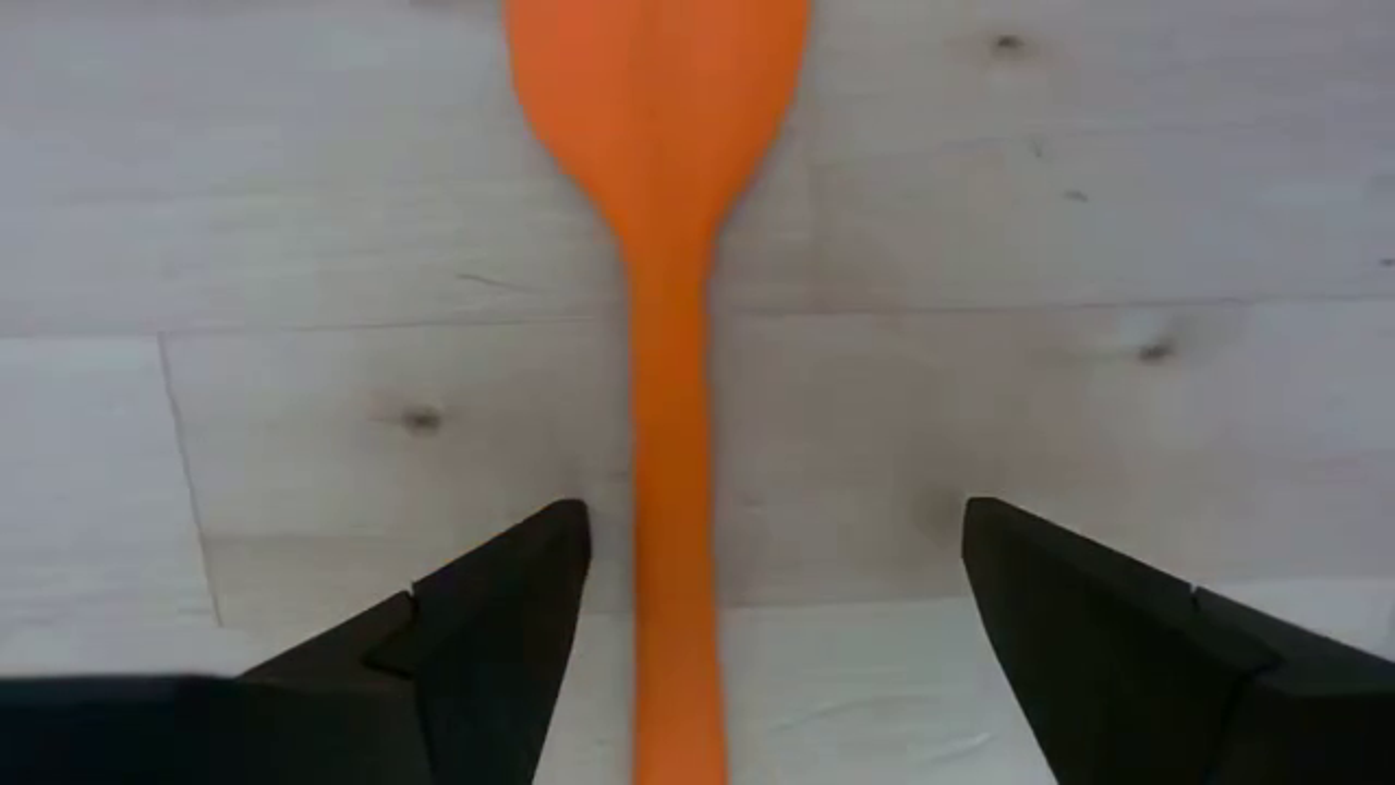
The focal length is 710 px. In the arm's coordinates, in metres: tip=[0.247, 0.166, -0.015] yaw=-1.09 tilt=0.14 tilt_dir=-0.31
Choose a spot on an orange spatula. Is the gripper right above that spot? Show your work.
Orange spatula: at (674, 328)
Spot straight below the gripper: (768, 523)
Error right in the picture: about -0.015 m
Error up in the picture: about 0.032 m
Picture right, in the arm's axes = (cos(yaw), sin(yaw)) = (cos(-1.09), sin(-1.09)) = (0.462, -0.887)
Picture up, in the arm's axes = (-sin(yaw), cos(yaw)) = (0.887, 0.462)
Move = error right * picture right + error up * picture up = -0.015 * (0.462, -0.887) + 0.032 * (0.887, 0.462) = (0.021, 0.028) m
Target = tip + move = (0.247, 0.166) + (0.021, 0.028) = (0.268, 0.194) m
Length of the move = sqrt(0.021^2 + 0.028^2) = 0.035 m
Lined up (within 0.02 m)? 0.035 >= 0.02, so no
